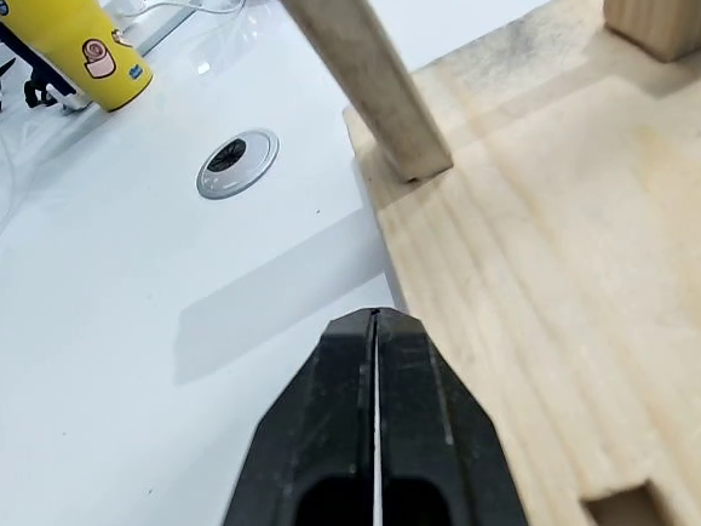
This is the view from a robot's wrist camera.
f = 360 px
Tell which is farther away: point (275, 347) or point (85, 61). Answer: Seen from the camera, of point (275, 347) and point (85, 61) the further one is point (85, 61).
In this picture, how far from the camera is point (624, 227)? A rough figure will do. Answer: Seen from the camera, point (624, 227) lies at a depth of 4 in.
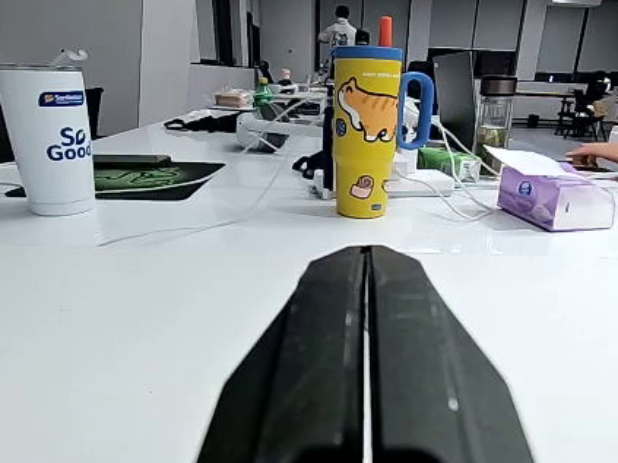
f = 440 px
Tell which is farther away: point (73, 130) or point (491, 196). Answer: Seen from the camera, of point (73, 130) and point (491, 196) the further one is point (491, 196).
In this picture, how far from the camera is point (550, 209)? A rough figure will do. Answer: Seen from the camera, point (550, 209) lies at a depth of 20 in.
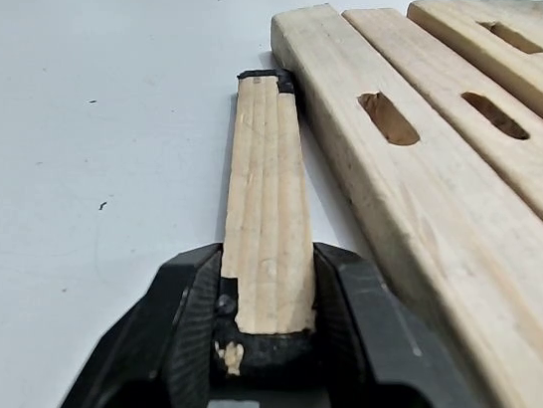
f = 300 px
Tell which is farther away: point (43, 134) or point (245, 274). Answer: Seen from the camera, of point (43, 134) and point (245, 274) the further one is point (43, 134).
In this picture, how far from the camera is point (118, 281)? A rough figure will do. Answer: Seen from the camera, point (118, 281) lies at a depth of 3 in.
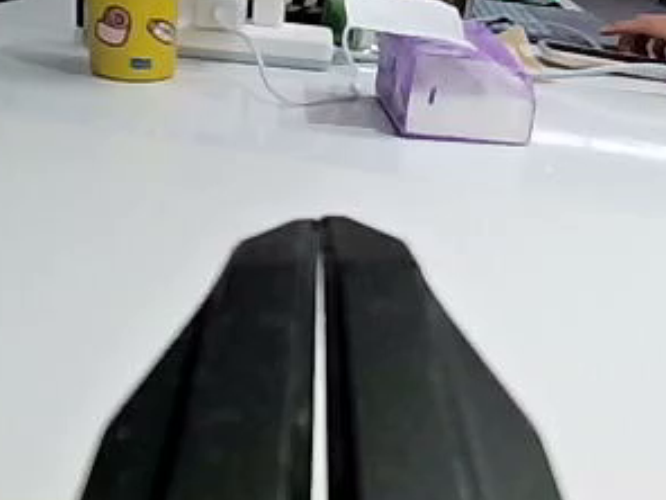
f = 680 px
Tell which is farther away: point (93, 185) or point (100, 307). Answer: Seen from the camera, of point (93, 185) and point (100, 307) the further one is point (93, 185).
In this picture, how far from the camera is point (203, 1)? A rough figure will do. Answer: Seen from the camera, point (203, 1) lies at a depth of 22 in.
